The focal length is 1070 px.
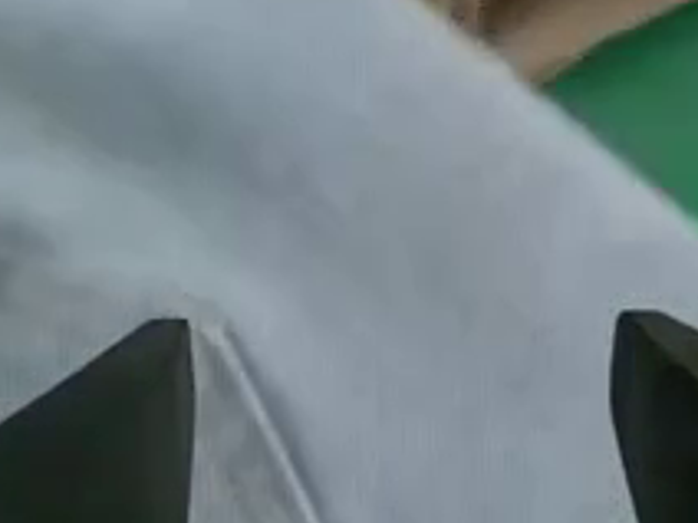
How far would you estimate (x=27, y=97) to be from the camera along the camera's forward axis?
163mm

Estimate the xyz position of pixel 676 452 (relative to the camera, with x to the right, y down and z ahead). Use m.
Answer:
(0.028, 0.016, 0.094)

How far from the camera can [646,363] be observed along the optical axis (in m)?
0.099

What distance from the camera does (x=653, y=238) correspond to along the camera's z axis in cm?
18.8

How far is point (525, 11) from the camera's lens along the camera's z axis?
0.858 feet

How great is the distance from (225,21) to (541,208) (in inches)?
2.42

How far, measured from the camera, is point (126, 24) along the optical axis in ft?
0.549

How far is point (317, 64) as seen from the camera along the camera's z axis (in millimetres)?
174

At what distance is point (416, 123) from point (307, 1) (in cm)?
2.7

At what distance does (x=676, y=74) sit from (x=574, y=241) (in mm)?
116

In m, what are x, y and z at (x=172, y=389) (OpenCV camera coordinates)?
(-0.015, 0.011, 0.093)

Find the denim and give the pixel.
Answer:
(232, 271)

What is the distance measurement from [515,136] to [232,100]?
0.160ft

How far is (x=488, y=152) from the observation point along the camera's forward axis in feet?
0.591

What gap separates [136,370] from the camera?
9.0cm
